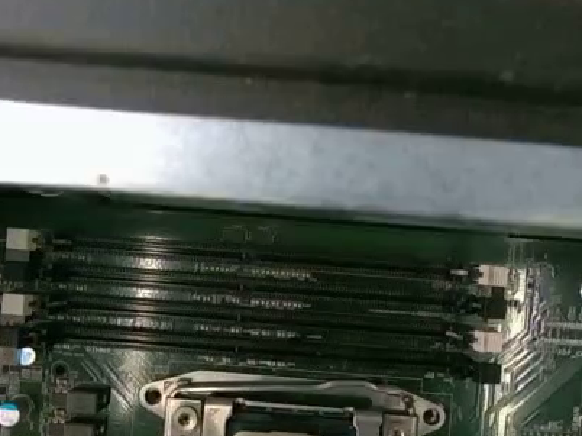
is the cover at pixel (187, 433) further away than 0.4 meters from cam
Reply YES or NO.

NO

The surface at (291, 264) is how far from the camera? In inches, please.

I'd say 7.6 inches.

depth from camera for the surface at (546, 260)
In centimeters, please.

Depth: 19.2 centimeters.

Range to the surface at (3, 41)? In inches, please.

1.8 inches from the camera.

